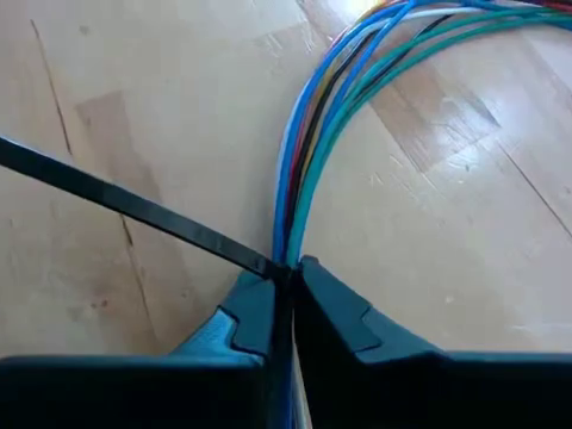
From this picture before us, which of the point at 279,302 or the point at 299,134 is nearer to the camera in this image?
the point at 279,302

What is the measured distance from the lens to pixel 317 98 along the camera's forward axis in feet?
0.435

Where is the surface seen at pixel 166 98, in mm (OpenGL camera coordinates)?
(-37, 36, -116)

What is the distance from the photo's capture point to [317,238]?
11.1 cm

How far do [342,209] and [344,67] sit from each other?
5.3 cm

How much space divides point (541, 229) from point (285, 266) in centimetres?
8.6

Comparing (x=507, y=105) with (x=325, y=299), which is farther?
(x=507, y=105)

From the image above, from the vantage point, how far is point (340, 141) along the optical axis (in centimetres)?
12.3

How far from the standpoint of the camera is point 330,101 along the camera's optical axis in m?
0.132

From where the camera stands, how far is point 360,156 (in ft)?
0.401

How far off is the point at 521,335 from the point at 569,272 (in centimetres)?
2.9

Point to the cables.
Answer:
(352, 109)

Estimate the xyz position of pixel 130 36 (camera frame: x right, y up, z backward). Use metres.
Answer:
(-0.049, 0.056, -0.118)

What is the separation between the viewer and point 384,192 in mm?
120

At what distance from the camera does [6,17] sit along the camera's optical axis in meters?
0.108

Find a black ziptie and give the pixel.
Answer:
(67, 178)

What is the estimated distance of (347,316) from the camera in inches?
2.83

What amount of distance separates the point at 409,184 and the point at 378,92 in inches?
1.30
